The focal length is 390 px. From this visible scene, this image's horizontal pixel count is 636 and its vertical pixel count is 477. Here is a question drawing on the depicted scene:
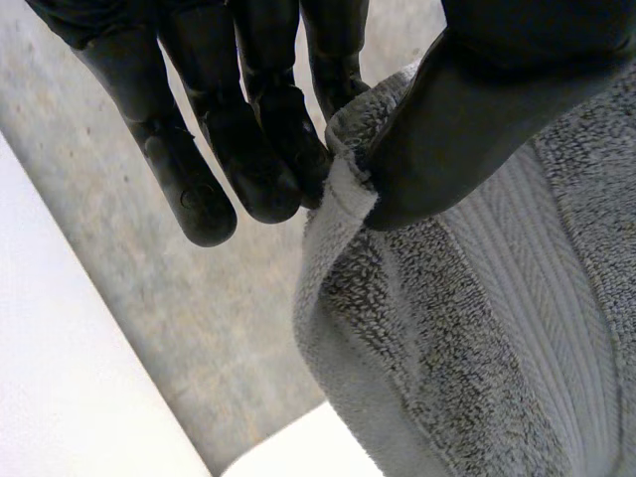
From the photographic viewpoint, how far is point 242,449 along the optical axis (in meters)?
0.625

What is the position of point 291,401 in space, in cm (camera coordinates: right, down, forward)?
(-4.5, 26.2, 63.5)

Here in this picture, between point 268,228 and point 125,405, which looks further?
point 268,228

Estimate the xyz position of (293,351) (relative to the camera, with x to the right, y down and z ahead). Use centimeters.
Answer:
(-4.1, 17.9, 63.7)

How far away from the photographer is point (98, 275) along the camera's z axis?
60.3cm

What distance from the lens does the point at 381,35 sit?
657 millimetres

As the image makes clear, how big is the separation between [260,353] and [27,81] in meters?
0.552

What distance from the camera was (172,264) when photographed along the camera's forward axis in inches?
24.26

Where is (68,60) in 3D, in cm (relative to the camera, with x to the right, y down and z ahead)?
(-38.8, -28.2, 59.8)

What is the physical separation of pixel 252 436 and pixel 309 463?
0.169 meters

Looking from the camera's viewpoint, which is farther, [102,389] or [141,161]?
[141,161]

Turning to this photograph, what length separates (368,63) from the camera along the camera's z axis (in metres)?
0.656

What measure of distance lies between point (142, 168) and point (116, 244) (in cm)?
12.6

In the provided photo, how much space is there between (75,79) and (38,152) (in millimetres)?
126

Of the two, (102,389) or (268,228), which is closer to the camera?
(102,389)

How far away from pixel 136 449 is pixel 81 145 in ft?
1.470

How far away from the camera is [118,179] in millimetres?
607

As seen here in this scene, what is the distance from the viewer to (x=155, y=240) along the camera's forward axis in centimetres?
61.3

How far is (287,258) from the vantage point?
63.6 centimetres

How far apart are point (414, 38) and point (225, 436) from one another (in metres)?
0.735

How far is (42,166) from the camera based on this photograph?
1.947ft
